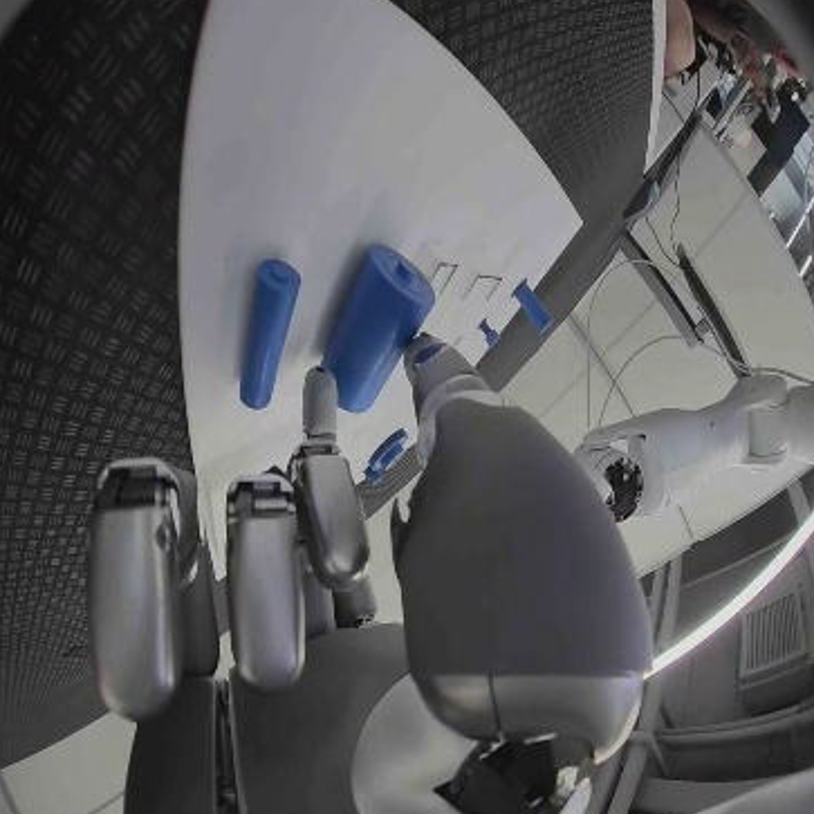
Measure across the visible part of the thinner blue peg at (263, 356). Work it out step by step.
True size ≈ 4.7 cm
Opposite edges: (254, 409), (281, 261)
Size in the image = √((281 - 254)² + (409 - 261)²) = 150 px
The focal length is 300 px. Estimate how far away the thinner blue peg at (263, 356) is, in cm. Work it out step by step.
Depth = focal length × true size / size in the image = 300 × 4.7 / 150 = 9.4 cm
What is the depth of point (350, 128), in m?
0.07
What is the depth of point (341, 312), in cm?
13.2
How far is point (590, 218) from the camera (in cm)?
30.2
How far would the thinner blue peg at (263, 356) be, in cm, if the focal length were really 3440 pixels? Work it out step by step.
Depth = focal length × true size / size in the image = 3440 × 4.7 / 150 = 107.8 cm
